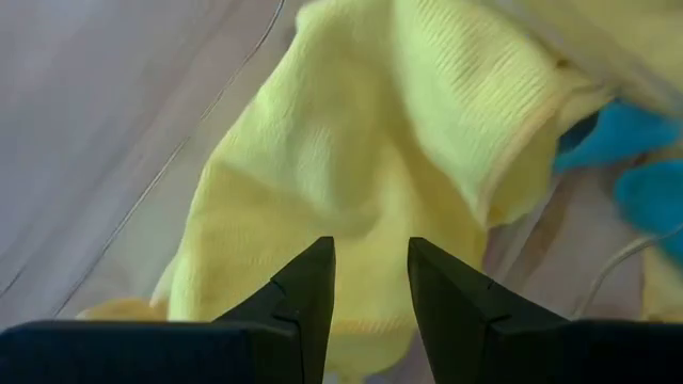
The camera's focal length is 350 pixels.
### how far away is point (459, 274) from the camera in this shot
approx. 7.7 cm

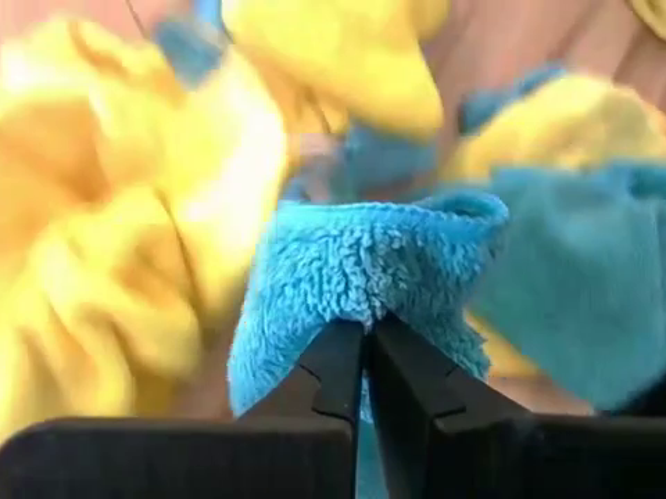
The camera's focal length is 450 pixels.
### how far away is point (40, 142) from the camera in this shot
approx. 20.5 cm

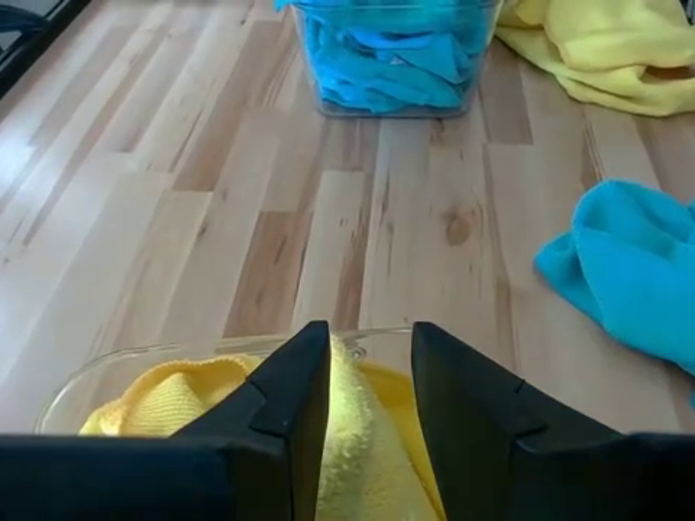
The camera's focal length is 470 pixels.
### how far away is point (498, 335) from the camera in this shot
approx. 30.0 cm

